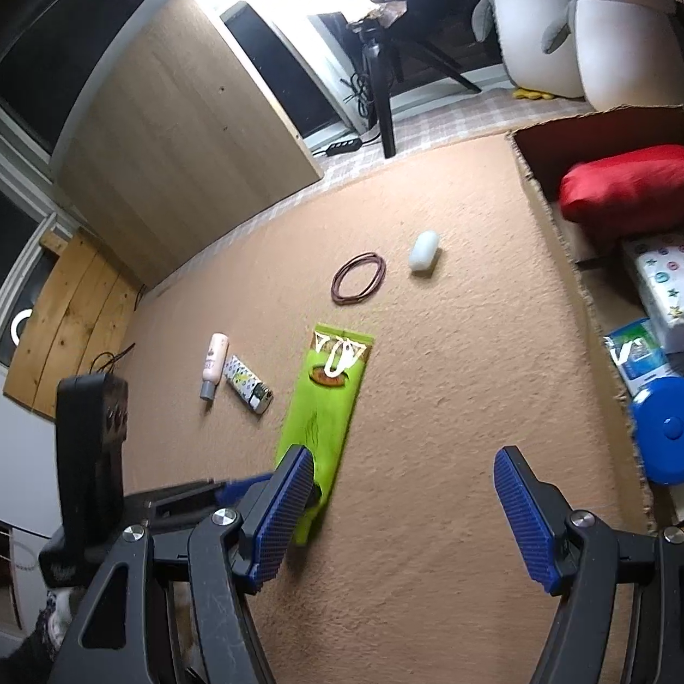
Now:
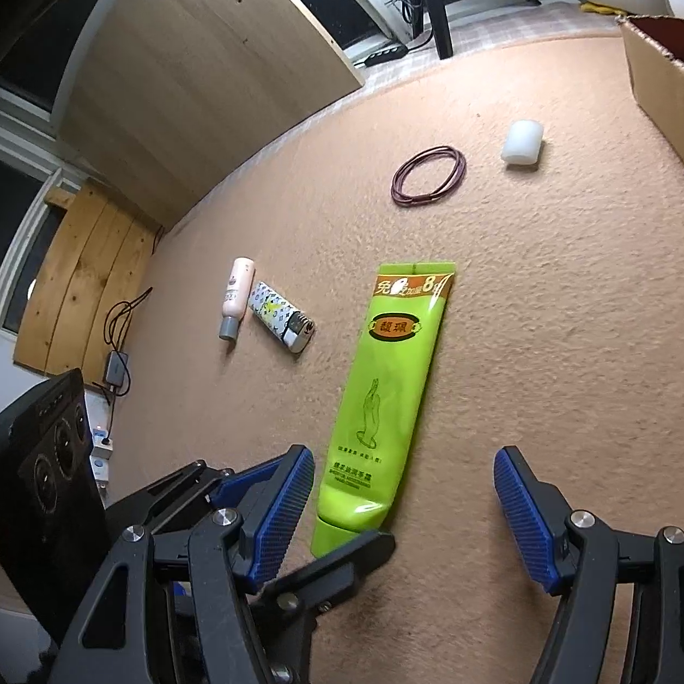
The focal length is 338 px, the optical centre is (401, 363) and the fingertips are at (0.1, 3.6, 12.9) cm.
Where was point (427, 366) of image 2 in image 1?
[347, 419]
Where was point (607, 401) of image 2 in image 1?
[464, 448]
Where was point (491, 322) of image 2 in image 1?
[388, 395]
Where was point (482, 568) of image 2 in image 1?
[382, 564]
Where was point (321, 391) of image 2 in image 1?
[276, 442]
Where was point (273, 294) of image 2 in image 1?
[243, 367]
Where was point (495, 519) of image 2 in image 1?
[390, 529]
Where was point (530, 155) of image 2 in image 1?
[426, 264]
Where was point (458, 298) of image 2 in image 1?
[369, 377]
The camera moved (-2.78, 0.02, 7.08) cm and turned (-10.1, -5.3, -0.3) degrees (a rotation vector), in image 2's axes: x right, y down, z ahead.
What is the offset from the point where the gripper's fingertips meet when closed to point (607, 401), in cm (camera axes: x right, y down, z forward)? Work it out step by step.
Same point in image 1: (464, 448)
Lens distortion: too large to triangulate
Depth ~ 11.1 cm
Right of the camera ~ 7.9 cm
Down from the camera ~ 1.5 cm
From the fingertips = (right, down, depth) - fingertips = (7.9, 1.5, 11.1) - (0.1, 3.6, 12.9) = (7.8, -2.1, -1.8) cm
Would closing now pinch that exact spot? no
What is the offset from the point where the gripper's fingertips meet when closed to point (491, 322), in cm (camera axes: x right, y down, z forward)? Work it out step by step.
Same point in image 1: (388, 395)
Lens distortion: small
Without the rotation = (388, 395) rotated by (10.1, 5.3, 0.3) degrees = (419, 335)
Shift in x = 419 - 491 = -72 px
Pixels from centre = 419 - 401 = 18 px
Depth = (focal length * move right - pixels from centre * move ahead) / shift = (338 * (-2.78) - 18 * 7.08) / (-72) = (-939.64 - 127.44) / (-72) = -1067.08 / (-72) = 14.8 cm
Right of the camera ~ 4.1 cm
Down from the camera ~ -1.9 cm
From the fingertips = (right, down, depth) - fingertips = (4.1, -1.9, 14.8) - (0.1, 3.6, 12.9) = (4.0, -5.5, 1.9) cm
Would closing now pinch that exact spot? no
